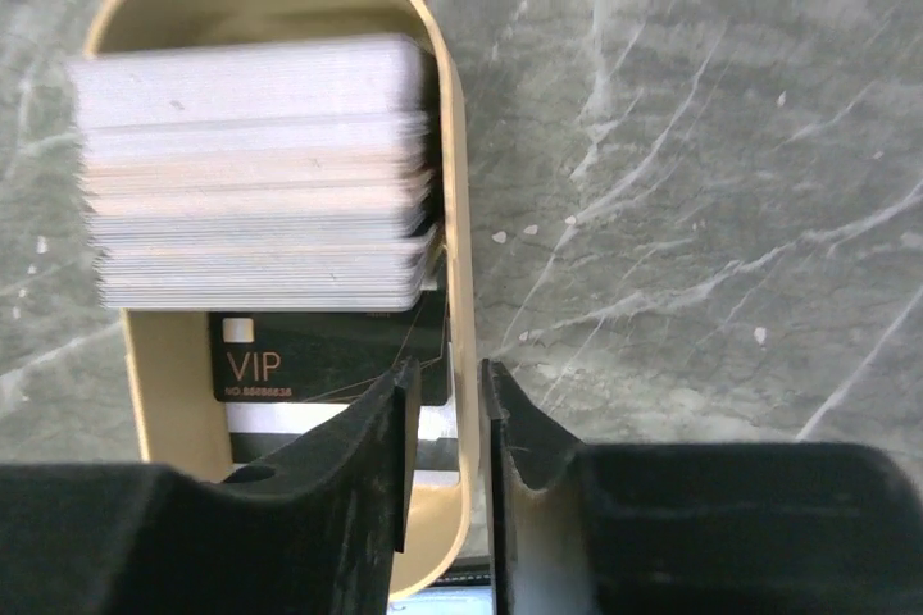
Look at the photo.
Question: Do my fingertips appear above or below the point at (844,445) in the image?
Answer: The fingertips appear above the point at (844,445) in the image.

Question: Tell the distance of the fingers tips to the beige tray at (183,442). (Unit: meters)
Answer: approx 0.100 metres

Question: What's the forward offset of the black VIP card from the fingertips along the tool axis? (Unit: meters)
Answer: 0.030 metres from the fingertips.

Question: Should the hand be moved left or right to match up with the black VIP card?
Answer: Left, judging by the image.

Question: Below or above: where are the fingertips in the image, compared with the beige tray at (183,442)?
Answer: In the image, the fingertips are above the beige tray at (183,442).

